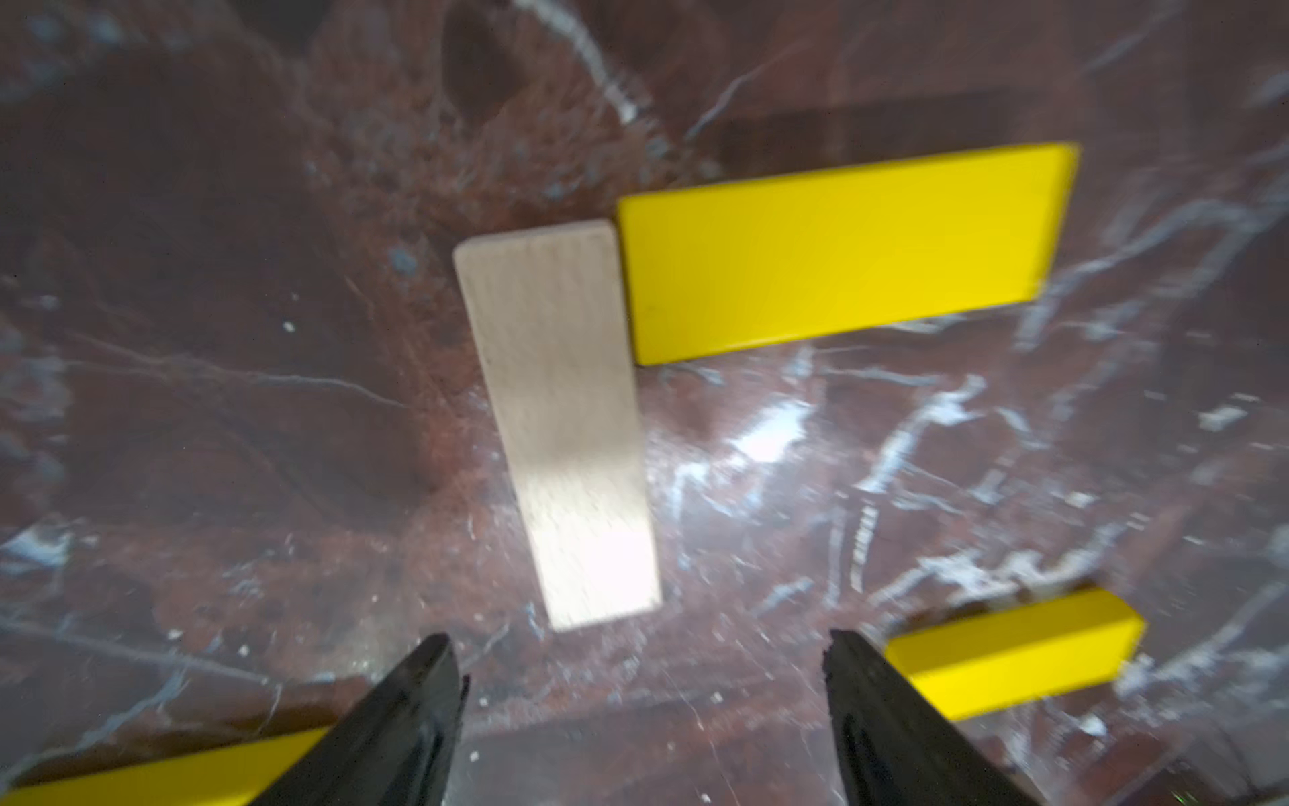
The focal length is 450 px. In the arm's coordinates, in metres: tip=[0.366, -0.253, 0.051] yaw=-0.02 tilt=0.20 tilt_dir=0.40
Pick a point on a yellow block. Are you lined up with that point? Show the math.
Yellow block: pixel (762, 261)
Where the gripper would land: (628, 585)
Gap right in the image ≈ 0.028 m
Gap up in the image ≈ 0.074 m
Image right, in the arm's axes = (cos(yaw), sin(yaw)) = (cos(-0.02), sin(-0.02)) = (1.000, -0.020)
Image up, in the arm's axes = (-sin(yaw), cos(yaw)) = (0.020, 1.000)
Move = gap right × image right + gap up × image up = 0.028 × (1.000, -0.020) + 0.074 × (0.020, 1.000) = (0.029, 0.073) m
Target = tip + move = (0.366, -0.253) + (0.029, 0.073) = (0.395, -0.180) m
Length of the move = √(0.029² + 0.073²) = 0.079 m
Lined up (within 0.02 m)? 0.079 ≥ 0.02, so no
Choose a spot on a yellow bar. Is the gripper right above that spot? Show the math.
Yellow bar: pixel (221, 776)
Where the gripper would land: (628, 585)
Gap right in the image ≈ -0.113 m
Gap up in the image ≈ -0.053 m
Image right, in the arm's axes = (cos(yaw), sin(yaw)) = (cos(-0.02), sin(-0.02)) = (1.000, -0.020)
Image up, in the arm's axes = (-sin(yaw), cos(yaw)) = (0.020, 1.000)
Move = gap right × image right + gap up × image up = -0.113 × (1.000, -0.020) + (-0.053) × (0.020, 1.000) = (-0.114, -0.051) m
Target = tip + move = (0.366, -0.253) + (-0.114, -0.051) = (0.252, -0.304) m
Length of the move = √((-0.114)² + (-0.051)²) = 0.125 m
Lined up (within 0.02 m)? 0.125 ≥ 0.02, so no
